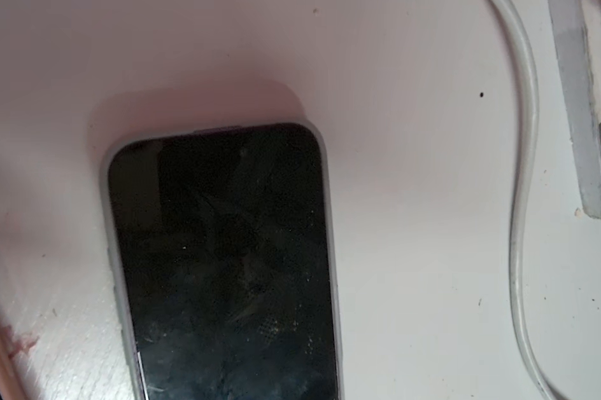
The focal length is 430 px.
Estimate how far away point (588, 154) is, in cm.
19.5
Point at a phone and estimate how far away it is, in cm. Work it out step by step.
Position in the image: (218, 211)
Endpoints: (131, 359), (336, 332)
Span in the image = sqrt((336 - 131)^2 + (359 - 332)^2) = 207 px
Physical span: about 7.2 cm
Depth = focal length * physical span / span in the image = 430 * 7.2 / 207 = 15.0 cm
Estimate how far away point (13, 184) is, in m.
0.128
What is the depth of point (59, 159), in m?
0.131
